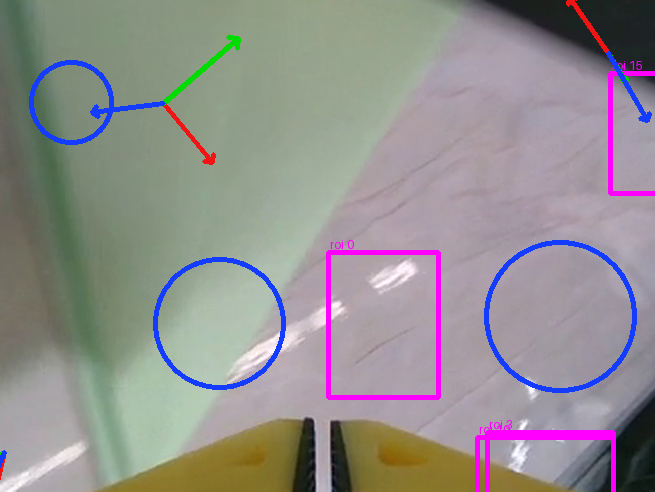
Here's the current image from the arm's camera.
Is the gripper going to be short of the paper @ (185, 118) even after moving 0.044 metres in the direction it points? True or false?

false

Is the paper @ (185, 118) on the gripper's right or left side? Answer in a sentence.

I'd say left.

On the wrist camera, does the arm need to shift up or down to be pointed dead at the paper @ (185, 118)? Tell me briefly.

Looks like up.

